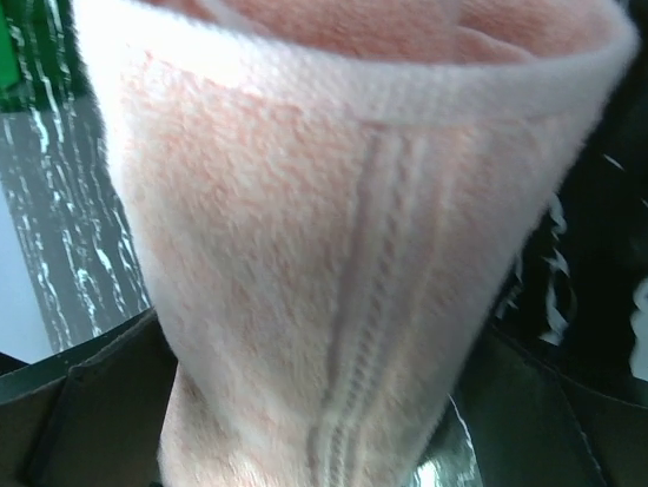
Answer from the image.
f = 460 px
Find the distance between the surface at (x=508, y=353) and the camera. Answer in a sentence.
The camera sees the surface at (x=508, y=353) at a depth of 9.9 centimetres.
Please give distance of the surface at (x=185, y=147) from the surface at (x=352, y=383). Answer in a sentence.
The surface at (x=352, y=383) lies at a distance from the surface at (x=185, y=147) of about 5.7 centimetres.
Give me the depth of the surface at (x=1, y=397). Answer in a sentence.
The z-distance from the camera to the surface at (x=1, y=397) is 7.2 centimetres.
Is it the surface at (x=352, y=383) or the surface at (x=103, y=238) that's closer to the camera? Answer in a sentence.
Depth-wise, of the surface at (x=352, y=383) and the surface at (x=103, y=238), the nearer is the surface at (x=352, y=383).
What distance is the surface at (x=14, y=376) from the camera at? Answer in a sentence.
The camera is separated from the surface at (x=14, y=376) by 8.5 centimetres.
